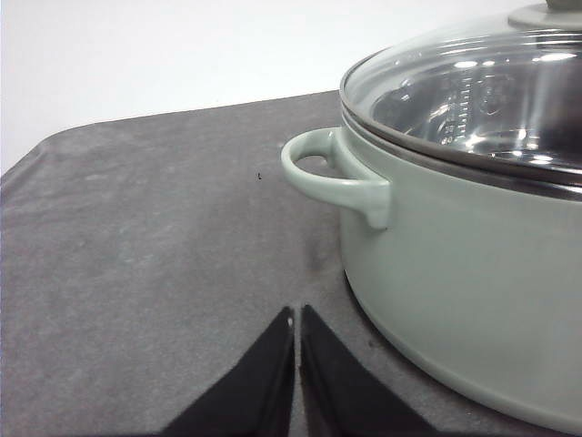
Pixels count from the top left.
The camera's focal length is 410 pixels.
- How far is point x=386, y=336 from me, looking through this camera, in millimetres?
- 236 millimetres
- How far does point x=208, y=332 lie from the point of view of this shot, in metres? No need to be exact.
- 0.28 metres
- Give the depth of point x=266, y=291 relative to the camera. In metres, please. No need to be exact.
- 0.31 metres
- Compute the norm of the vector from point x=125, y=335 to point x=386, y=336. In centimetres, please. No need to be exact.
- 18 centimetres
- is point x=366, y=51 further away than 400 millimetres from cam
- yes
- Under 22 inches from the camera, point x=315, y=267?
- yes
